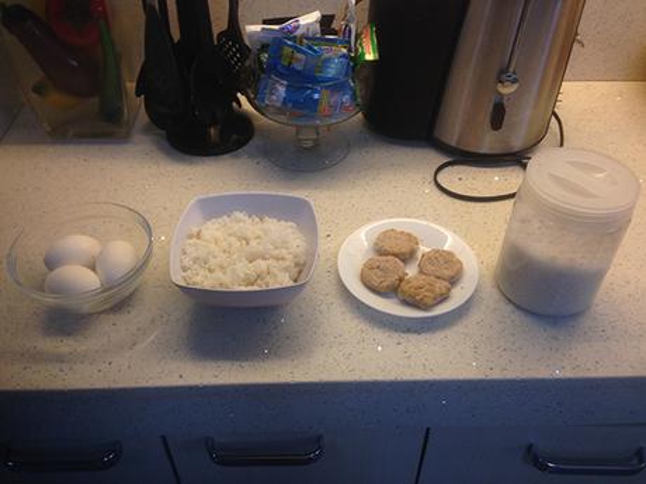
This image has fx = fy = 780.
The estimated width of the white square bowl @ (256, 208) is 0.160 meters.
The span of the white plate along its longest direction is 0.150 meters.
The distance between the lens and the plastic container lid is 0.728 meters.
